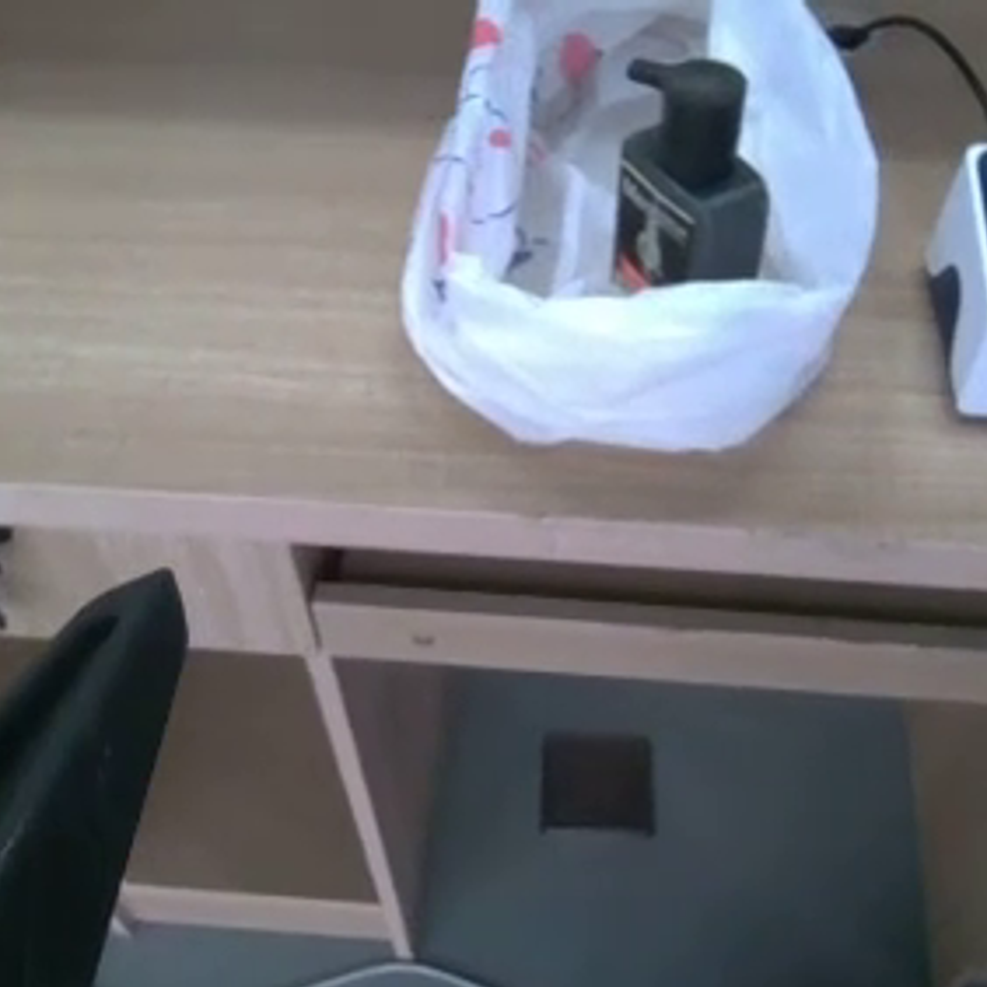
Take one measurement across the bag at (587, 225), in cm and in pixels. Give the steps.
Physical span ≈ 19.6 cm
Endpoints: (414, 225), (873, 225)
Span in pixels = 873 - 414 = 459 px
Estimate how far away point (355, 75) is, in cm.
65.9
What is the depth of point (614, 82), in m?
0.64
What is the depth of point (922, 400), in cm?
52.1
